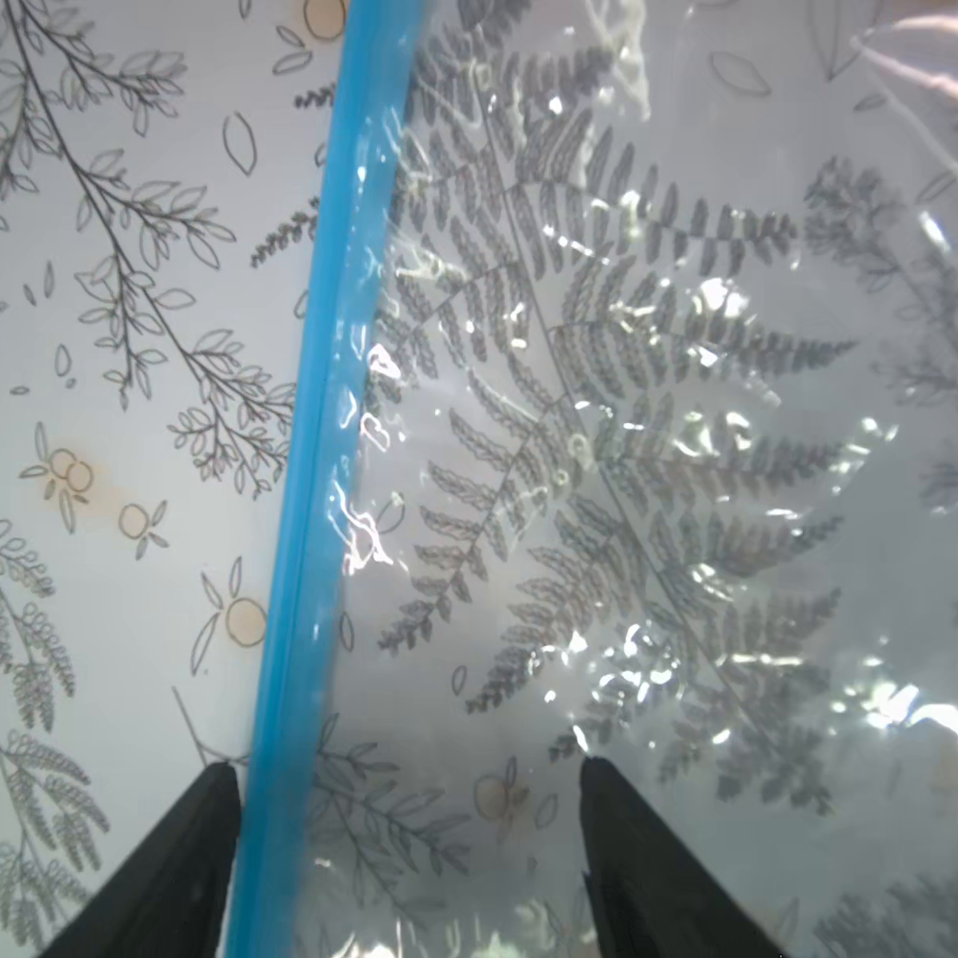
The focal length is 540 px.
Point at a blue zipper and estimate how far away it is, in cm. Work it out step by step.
Location: (314, 466)
Endpoints: (287, 474), (352, 483)
Size in pixels = √((352 − 287)² + (483 − 474)²) = 66 px
Real size ≈ 1.3 cm
Distance = focal length × real size / size in pixels = 540 × 1.3 / 66 = 10.6 cm
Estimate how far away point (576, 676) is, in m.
0.104
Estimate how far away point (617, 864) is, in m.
0.079
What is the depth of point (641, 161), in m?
0.101
